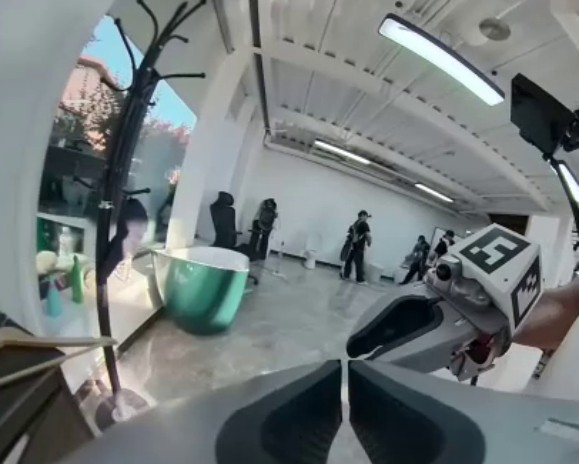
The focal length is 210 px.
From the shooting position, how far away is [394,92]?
2052 mm

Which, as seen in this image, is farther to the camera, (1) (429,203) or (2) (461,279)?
(1) (429,203)

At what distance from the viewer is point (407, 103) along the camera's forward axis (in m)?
2.072

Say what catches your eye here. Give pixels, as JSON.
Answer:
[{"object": "rack", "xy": [124, 183]}, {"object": "hanger", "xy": [12, 359]}]

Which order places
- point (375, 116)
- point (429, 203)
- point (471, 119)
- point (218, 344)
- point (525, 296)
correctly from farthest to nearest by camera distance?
point (429, 203) → point (375, 116) → point (471, 119) → point (218, 344) → point (525, 296)

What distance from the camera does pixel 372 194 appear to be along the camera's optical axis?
4.533 m

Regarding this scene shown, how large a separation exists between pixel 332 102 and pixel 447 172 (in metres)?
2.565

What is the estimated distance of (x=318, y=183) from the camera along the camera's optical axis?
465.1 centimetres

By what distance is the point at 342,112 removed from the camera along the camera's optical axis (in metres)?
3.042

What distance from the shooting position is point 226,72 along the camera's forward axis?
2046mm

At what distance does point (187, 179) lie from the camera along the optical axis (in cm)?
211.9

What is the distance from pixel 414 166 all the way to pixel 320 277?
2.901m

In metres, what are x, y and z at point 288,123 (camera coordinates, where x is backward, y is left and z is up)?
(-3.811, 0.071, 1.962)

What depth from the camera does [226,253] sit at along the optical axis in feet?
7.561

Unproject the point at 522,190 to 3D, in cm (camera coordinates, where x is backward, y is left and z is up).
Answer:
(-227.2, -377.0, 85.0)

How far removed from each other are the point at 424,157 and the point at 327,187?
2.083m

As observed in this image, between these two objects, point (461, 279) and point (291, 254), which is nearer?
point (461, 279)

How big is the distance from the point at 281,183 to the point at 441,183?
11.047 feet
